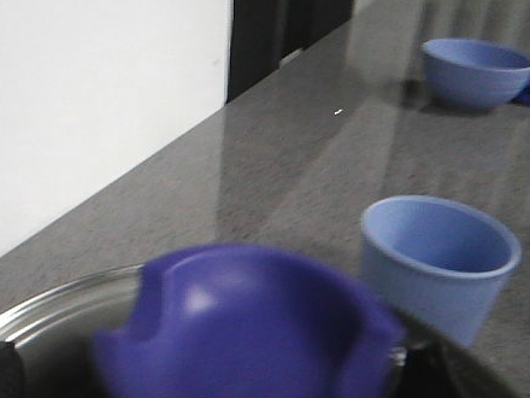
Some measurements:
### If the cup should be pushed toward the blurred purple-blue knob, do the fingers go on its right or left side in the camera image?
1) right 2) left
1

### Reading the camera's view from left to right, is the gripper reached before the cup?
1) no 2) yes
2

